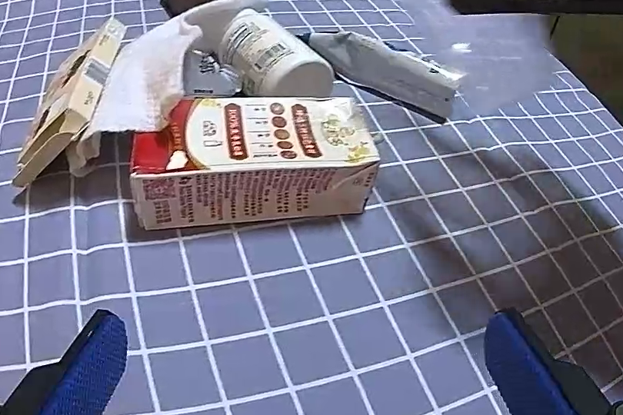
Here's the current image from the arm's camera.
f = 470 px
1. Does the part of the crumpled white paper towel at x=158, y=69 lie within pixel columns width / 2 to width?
No.
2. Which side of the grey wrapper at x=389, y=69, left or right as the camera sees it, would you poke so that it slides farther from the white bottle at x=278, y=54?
Left.
